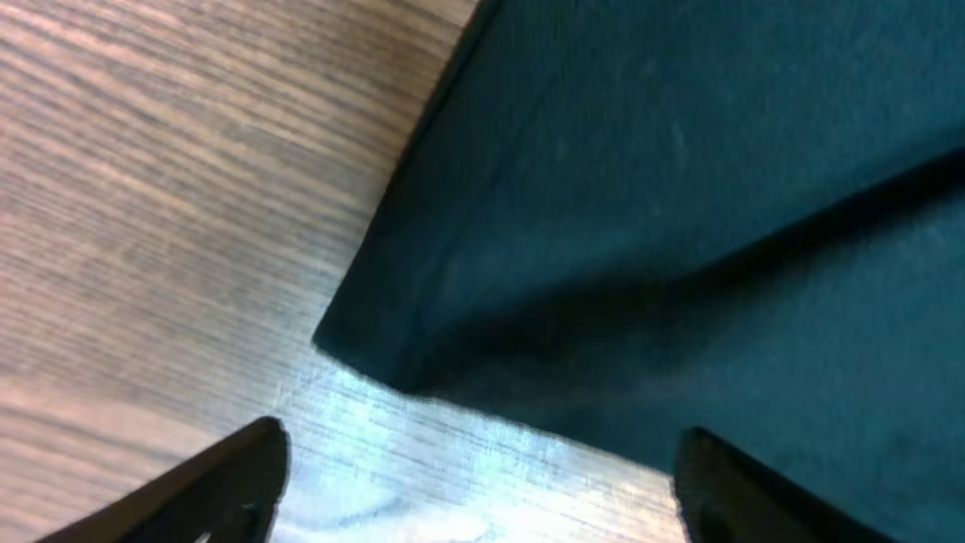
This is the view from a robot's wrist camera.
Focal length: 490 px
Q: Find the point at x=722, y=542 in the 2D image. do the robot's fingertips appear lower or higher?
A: Higher.
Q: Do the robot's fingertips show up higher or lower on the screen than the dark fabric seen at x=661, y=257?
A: Lower.
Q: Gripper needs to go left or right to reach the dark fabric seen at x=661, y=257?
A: Right.
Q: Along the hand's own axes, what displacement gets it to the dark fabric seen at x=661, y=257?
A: 0.044 m right, 0.023 m up and 0.039 m forward.
